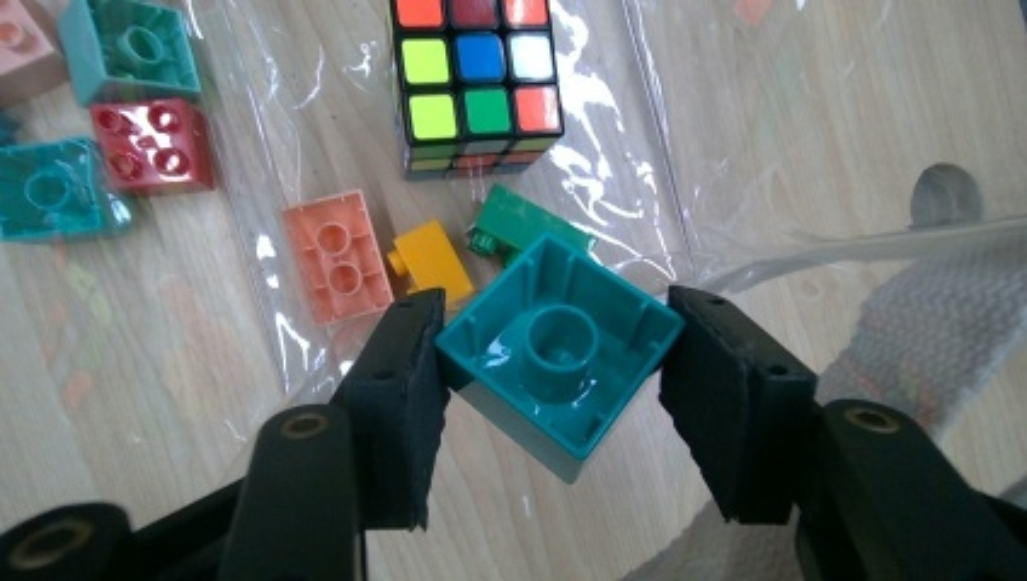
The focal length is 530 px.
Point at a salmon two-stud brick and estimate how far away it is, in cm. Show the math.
Location: (340, 257)
Edges: (320, 198), (355, 314)
Span in the image = √((355 − 320)² + (314 − 198)²) = 121 px
Actual span ≈ 4.6 cm
Depth = focal length × actual span ÷ span in the image = 530 × 4.6 ÷ 121 = 20.1 cm
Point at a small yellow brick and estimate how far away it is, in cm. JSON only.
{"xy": [434, 260], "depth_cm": 20.1}
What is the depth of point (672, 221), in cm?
25.6
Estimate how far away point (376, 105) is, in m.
0.227
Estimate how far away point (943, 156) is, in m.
0.291
